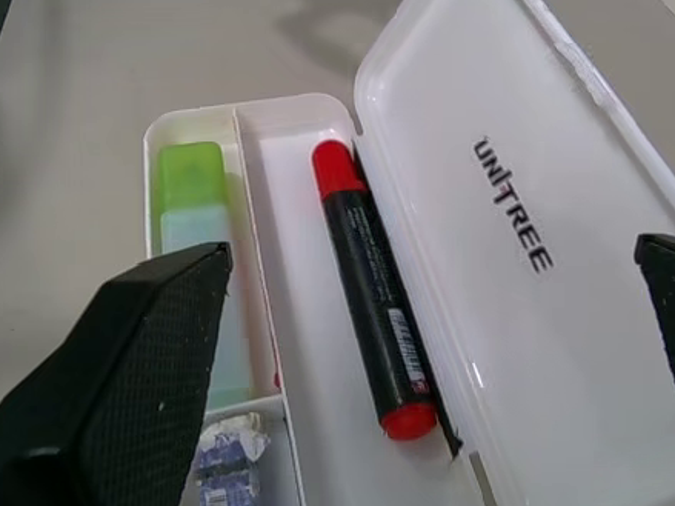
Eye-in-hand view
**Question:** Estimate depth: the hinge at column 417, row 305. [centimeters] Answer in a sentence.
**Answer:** Measured from the camera, the hinge at column 417, row 305 is 20.7 centimeters away.

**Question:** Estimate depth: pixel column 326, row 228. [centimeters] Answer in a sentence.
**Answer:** Measured from the camera, pixel column 326, row 228 is 23.4 centimeters away.

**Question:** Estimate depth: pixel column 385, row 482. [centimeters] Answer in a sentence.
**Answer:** Measured from the camera, pixel column 385, row 482 is 18.6 centimeters away.

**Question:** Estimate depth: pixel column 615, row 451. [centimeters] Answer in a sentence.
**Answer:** Measured from the camera, pixel column 615, row 451 is 14.3 centimeters away.

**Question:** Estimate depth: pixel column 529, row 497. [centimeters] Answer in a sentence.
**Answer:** Measured from the camera, pixel column 529, row 497 is 16.7 centimeters away.

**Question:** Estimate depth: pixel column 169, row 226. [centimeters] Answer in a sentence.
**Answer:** Measured from the camera, pixel column 169, row 226 is 22.6 centimeters away.

